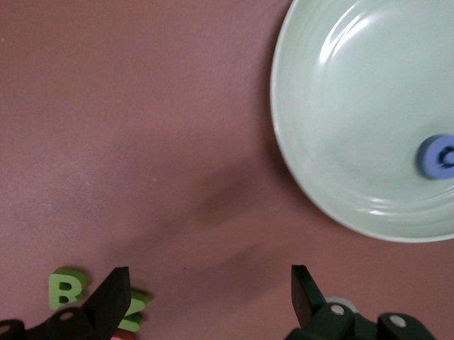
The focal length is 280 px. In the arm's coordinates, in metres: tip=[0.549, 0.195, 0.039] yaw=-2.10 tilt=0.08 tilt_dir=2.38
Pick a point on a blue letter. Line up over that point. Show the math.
Blue letter: pixel (440, 156)
Going straight down, the gripper lands at: (214, 238)
Error right in the image: about 0.157 m
Error up in the image: about 0.062 m
Image right, in the arm's axes = (cos(yaw), sin(yaw)) = (cos(-2.10), sin(-2.10)) = (-0.505, -0.863)
Image up, in the arm's axes = (-sin(yaw), cos(yaw)) = (0.863, -0.505)
Move = error right * image right + error up * image up = 0.157 * (-0.505, -0.863) + 0.062 * (0.863, -0.505) = (-0.026, -0.167) m
Goal = tip + move = (0.549, 0.195) + (-0.026, -0.167) = (0.523, 0.028) m
Distance to move = sqrt((-0.026)^2 + (-0.167)^2) = 0.169 m
Already lined up (within 0.02 m)? 0.169 >= 0.02, so no
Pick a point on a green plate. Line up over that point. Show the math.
Green plate: pixel (355, 107)
Going straight down, the gripper lands at: (214, 238)
Error right in the image: about 0.097 m
Error up in the image: about 0.096 m
Image right, in the arm's axes = (cos(yaw), sin(yaw)) = (cos(-2.10), sin(-2.10)) = (-0.505, -0.863)
Image up, in the arm's axes = (-sin(yaw), cos(yaw)) = (0.863, -0.505)
Move = error right * image right + error up * image up = 0.097 * (-0.505, -0.863) + 0.096 * (0.863, -0.505) = (0.034, -0.132) m
Goal = tip + move = (0.549, 0.195) + (0.034, -0.132) = (0.583, 0.063) m
Distance to move = sqrt(0.034^2 + (-0.132)^2) = 0.136 m
Already lined up (within 0.02 m)? 0.136 >= 0.02, so no
